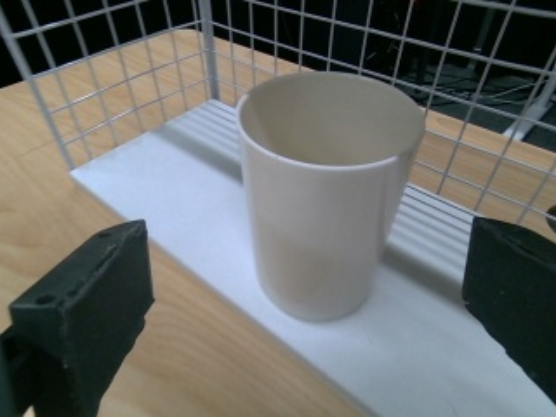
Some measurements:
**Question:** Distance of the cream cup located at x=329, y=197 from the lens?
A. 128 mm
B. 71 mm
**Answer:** A

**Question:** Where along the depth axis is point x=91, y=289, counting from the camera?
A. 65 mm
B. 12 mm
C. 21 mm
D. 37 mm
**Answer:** A

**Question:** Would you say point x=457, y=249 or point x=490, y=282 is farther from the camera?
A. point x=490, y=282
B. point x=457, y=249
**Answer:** B

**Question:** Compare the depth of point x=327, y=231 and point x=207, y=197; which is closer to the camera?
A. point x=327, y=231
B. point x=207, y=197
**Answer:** A

